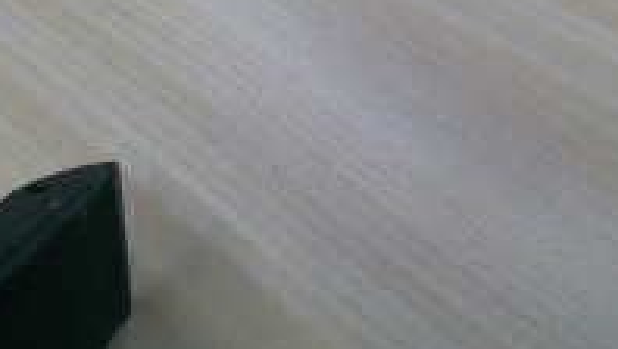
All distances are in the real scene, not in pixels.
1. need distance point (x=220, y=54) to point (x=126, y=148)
23 mm.
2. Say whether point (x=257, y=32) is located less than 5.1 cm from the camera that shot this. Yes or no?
No.
